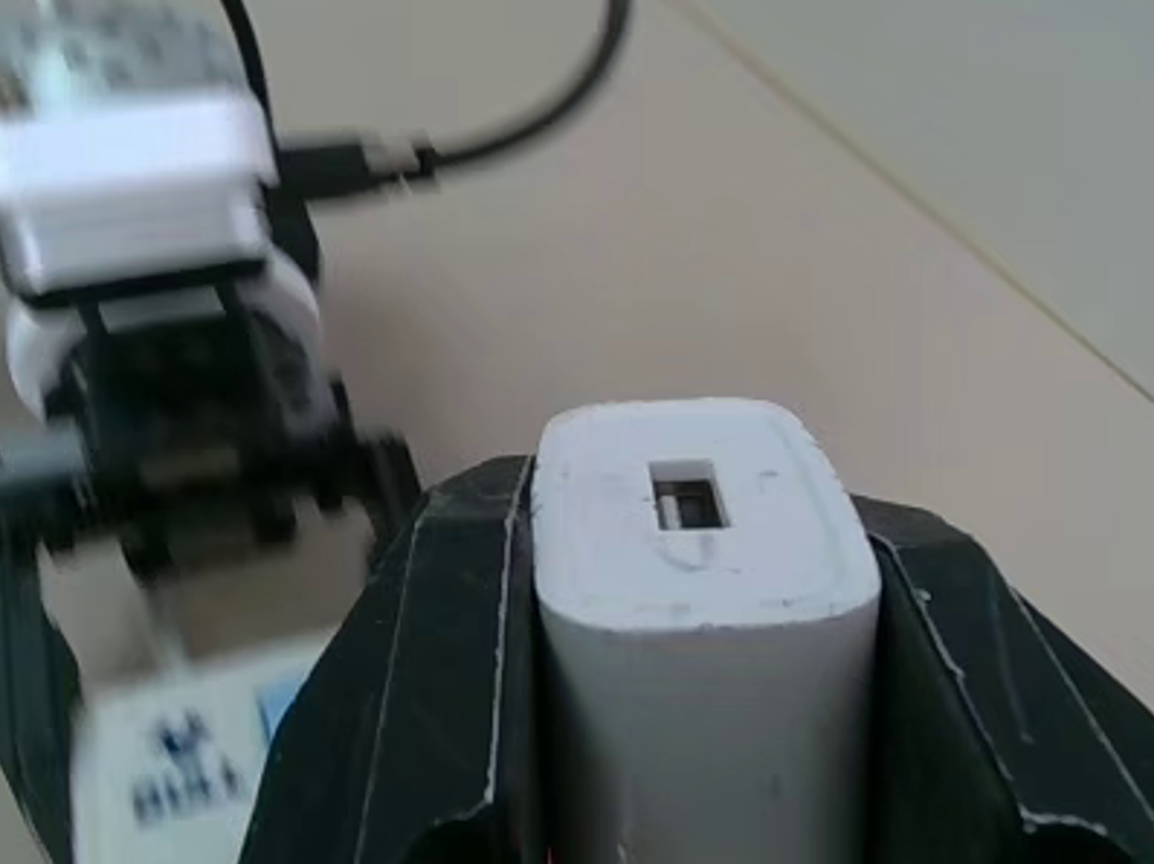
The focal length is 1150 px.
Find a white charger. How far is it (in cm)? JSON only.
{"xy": [703, 563], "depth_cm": 7.3}
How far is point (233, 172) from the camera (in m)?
0.190
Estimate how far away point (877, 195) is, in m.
0.423
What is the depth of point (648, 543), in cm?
7.5
